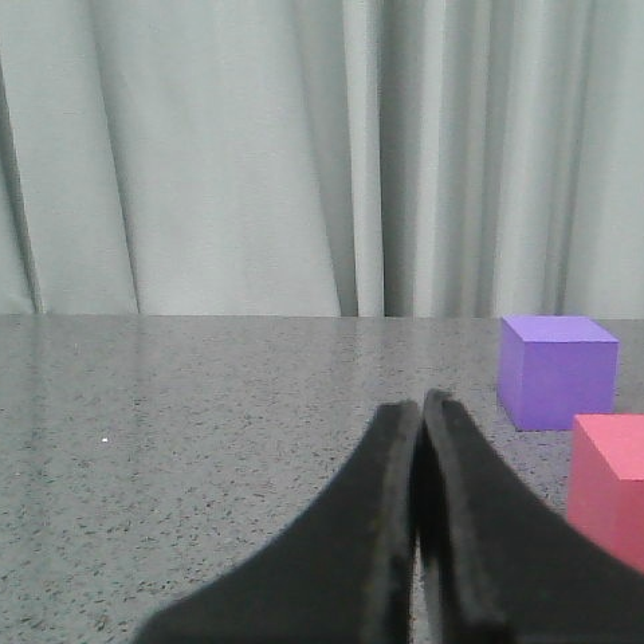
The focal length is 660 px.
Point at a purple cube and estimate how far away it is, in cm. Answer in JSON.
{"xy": [558, 369], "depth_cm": 41.1}
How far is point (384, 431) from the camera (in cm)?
10.6
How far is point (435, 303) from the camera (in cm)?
68.6
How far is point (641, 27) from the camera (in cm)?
63.7
